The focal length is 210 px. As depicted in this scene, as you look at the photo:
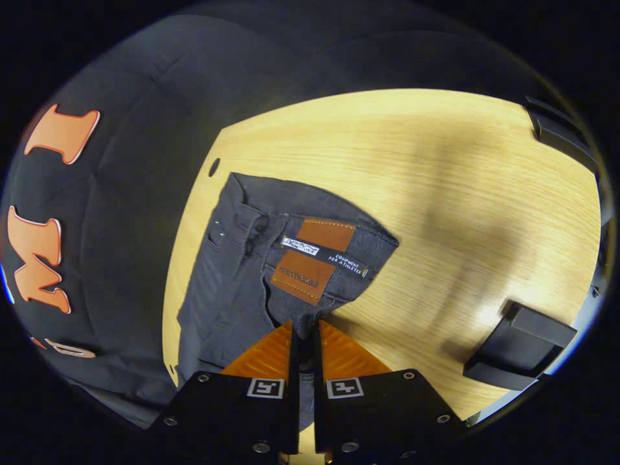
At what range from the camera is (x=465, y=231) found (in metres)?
0.103

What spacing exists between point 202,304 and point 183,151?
1.650 feet

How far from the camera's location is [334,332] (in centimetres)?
11.5

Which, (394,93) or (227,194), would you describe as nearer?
(394,93)

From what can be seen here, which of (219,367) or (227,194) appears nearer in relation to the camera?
(219,367)

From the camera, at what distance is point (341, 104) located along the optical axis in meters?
0.204

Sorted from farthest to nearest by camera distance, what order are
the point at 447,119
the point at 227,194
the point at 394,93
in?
the point at 227,194, the point at 394,93, the point at 447,119

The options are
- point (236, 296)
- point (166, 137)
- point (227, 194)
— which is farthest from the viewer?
point (166, 137)

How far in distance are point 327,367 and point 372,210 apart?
12.3cm

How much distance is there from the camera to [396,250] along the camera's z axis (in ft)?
0.433

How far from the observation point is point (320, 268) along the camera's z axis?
0.505 ft

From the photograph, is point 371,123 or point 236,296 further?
point 236,296

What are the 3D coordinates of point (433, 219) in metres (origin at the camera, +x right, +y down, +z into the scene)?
(0.082, -0.010, 0.119)

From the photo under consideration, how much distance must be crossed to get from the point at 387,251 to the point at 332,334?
0.071 m

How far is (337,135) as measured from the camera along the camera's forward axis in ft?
0.638

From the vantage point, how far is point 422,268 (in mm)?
117

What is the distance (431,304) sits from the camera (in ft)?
0.348

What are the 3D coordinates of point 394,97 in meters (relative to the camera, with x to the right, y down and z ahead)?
(0.088, -0.159, 0.156)

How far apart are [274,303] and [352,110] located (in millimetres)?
240

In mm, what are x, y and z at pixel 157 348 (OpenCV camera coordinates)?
(-686, 592, 593)

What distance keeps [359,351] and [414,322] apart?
4.6cm

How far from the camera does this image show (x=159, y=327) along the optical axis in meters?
0.598

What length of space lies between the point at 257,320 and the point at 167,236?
55.3 centimetres
